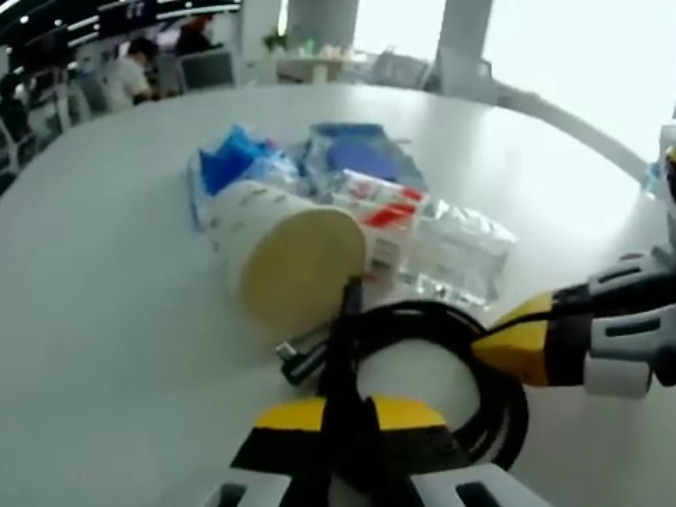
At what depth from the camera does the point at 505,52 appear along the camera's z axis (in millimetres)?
1840

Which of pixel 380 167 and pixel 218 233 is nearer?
pixel 218 233

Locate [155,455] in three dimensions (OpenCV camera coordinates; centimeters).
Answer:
(-8.3, 8.8, 9.1)

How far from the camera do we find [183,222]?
0.735 feet

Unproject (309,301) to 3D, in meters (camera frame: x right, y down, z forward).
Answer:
(-0.014, 0.023, 0.143)

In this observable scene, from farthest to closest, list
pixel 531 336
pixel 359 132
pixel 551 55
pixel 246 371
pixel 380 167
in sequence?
pixel 551 55
pixel 359 132
pixel 380 167
pixel 246 371
pixel 531 336

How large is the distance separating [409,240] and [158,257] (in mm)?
173

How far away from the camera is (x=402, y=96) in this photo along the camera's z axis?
86.9 cm

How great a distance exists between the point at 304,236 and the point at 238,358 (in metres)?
0.072

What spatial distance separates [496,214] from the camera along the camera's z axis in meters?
0.288

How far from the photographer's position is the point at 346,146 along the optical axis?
347mm

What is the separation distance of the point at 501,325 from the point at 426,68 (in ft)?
8.707

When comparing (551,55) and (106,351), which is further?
(551,55)

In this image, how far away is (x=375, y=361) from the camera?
0.146 m

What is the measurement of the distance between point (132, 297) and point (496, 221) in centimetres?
32.4

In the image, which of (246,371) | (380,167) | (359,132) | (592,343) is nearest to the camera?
(592,343)

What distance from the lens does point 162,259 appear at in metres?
0.189

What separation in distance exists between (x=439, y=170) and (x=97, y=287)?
383 mm

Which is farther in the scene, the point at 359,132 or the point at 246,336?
the point at 359,132

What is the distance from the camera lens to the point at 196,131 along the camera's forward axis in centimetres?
41.8

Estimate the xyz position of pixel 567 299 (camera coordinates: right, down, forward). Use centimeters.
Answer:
(11.7, 2.2, 11.8)

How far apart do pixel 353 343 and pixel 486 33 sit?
302.1cm

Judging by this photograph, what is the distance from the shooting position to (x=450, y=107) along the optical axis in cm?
84.6
